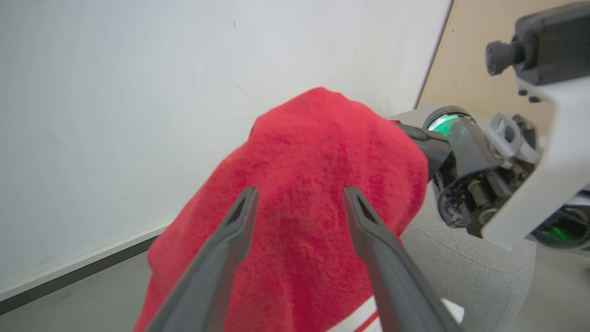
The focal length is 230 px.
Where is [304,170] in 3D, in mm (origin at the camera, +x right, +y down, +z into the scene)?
(5, -3, 121)

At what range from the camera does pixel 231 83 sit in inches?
24.52

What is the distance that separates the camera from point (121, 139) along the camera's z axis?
1.646 ft

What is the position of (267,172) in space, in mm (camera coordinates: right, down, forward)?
(-15, -2, 119)

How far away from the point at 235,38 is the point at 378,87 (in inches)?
33.18

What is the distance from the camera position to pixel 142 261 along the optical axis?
647mm

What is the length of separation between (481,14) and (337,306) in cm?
161.6

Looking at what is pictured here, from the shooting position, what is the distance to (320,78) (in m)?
0.851

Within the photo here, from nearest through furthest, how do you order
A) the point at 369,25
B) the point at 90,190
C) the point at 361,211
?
the point at 361,211 → the point at 90,190 → the point at 369,25

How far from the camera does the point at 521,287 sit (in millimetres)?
334

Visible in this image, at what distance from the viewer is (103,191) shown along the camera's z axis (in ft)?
1.702

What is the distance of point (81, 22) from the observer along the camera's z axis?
1.232 ft

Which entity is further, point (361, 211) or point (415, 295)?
point (361, 211)

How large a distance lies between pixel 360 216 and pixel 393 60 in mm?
1329

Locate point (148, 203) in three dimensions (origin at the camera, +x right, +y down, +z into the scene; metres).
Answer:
(-0.403, 0.074, 0.608)

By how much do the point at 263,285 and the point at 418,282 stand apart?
0.079 m

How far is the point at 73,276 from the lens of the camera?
538 millimetres

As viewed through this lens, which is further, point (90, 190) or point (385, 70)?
point (385, 70)

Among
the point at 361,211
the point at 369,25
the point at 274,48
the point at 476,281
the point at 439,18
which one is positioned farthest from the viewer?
the point at 439,18

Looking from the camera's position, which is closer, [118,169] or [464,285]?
[464,285]

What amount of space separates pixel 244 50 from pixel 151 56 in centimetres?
23.5

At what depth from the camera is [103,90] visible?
43.9 centimetres

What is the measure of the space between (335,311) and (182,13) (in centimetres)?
62.0
